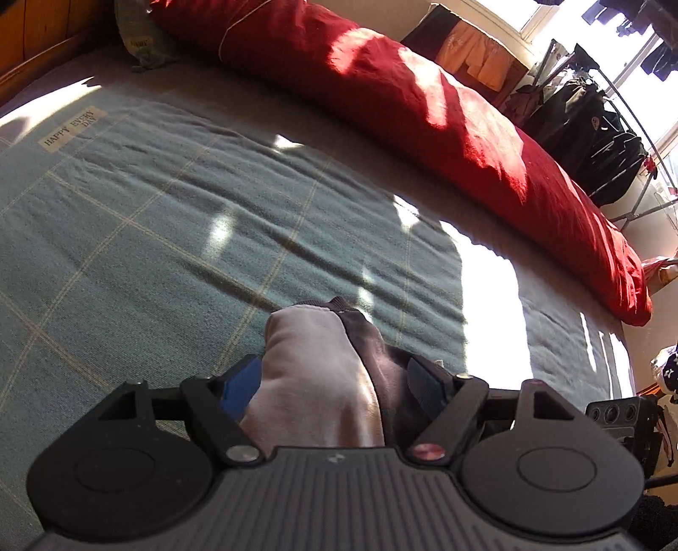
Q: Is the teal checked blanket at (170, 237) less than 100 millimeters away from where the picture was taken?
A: no
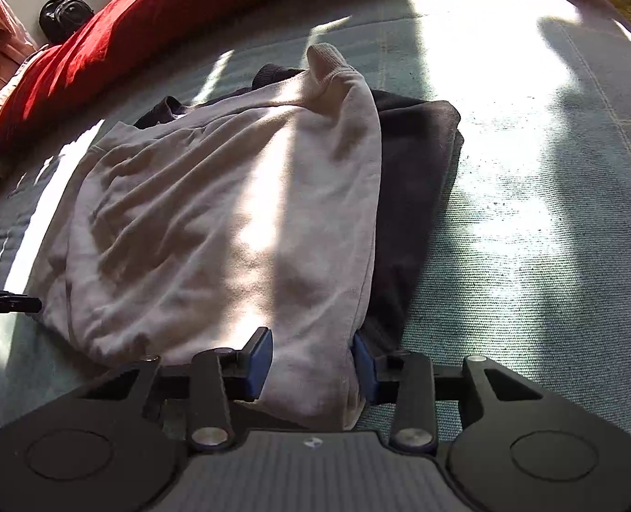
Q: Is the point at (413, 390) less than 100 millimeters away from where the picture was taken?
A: yes
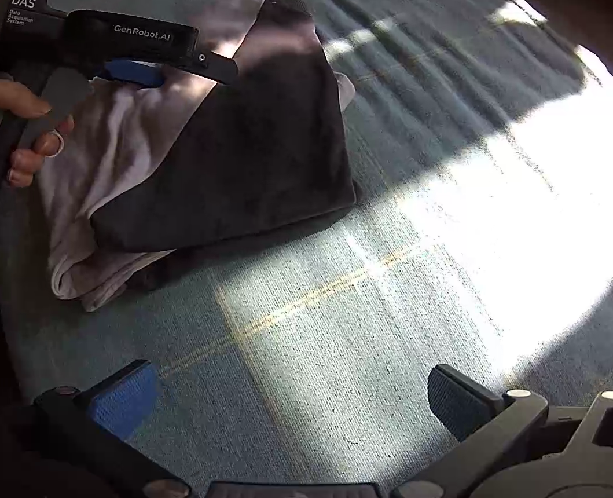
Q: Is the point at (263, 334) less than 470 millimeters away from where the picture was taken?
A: yes
